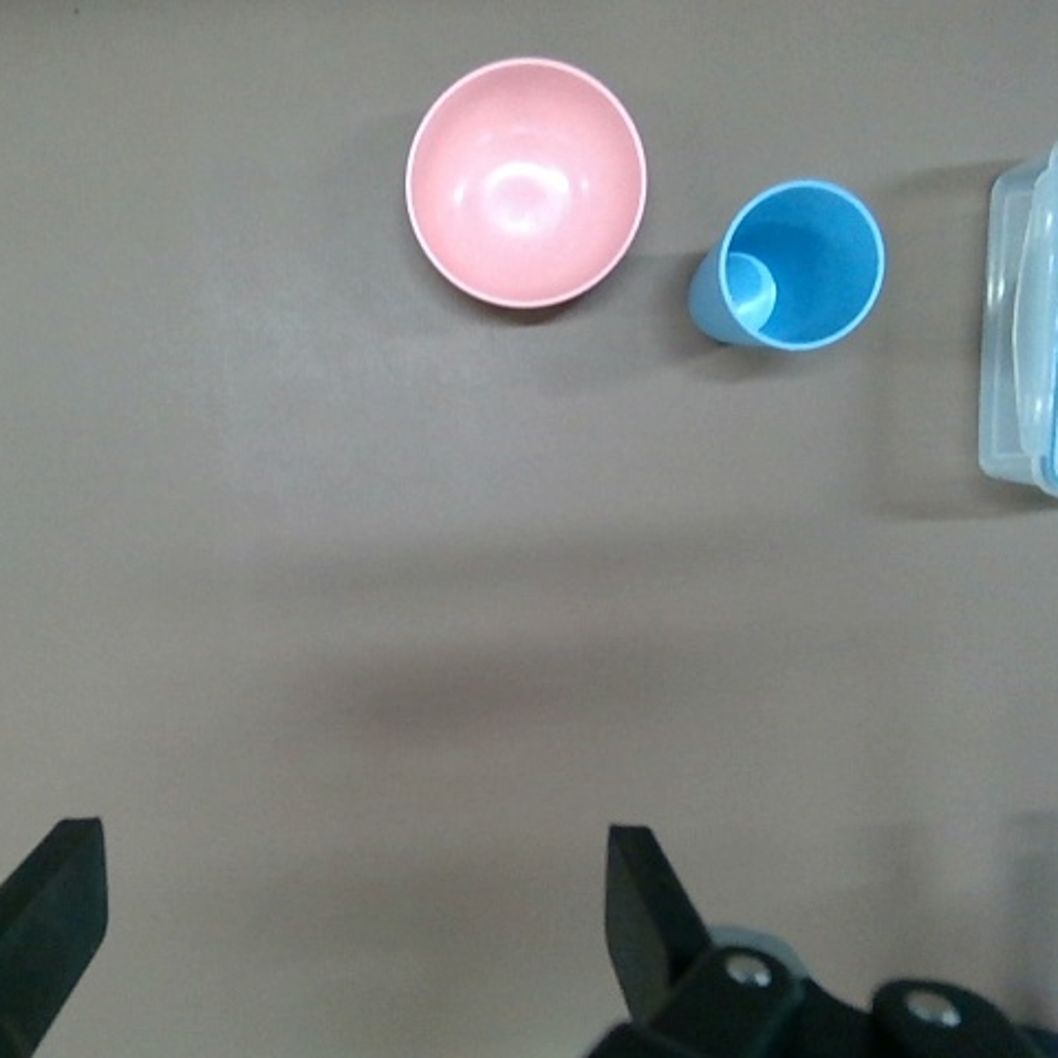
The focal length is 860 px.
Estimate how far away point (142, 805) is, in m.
0.58
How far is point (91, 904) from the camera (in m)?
0.14
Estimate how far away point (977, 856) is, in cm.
57.1
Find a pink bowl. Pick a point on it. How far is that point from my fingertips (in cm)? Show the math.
Where the fingertips would meet: pixel (363, 843), depth ~ 16.4 cm
Pink bowl: pixel (525, 177), depth ~ 51.4 cm
Ahead = object depth - fingertip depth = 51.4 - 16.4 = 35.0 cm
Right of the fingertips ~ 7.5 cm
Down from the fingertips ~ -27.5 cm
Total distance = sqrt(ahead**2 + right**2 + down**2) = sqrt(35.0**2 + 7.5**2 + (-27.5)**2) = 45.1 cm
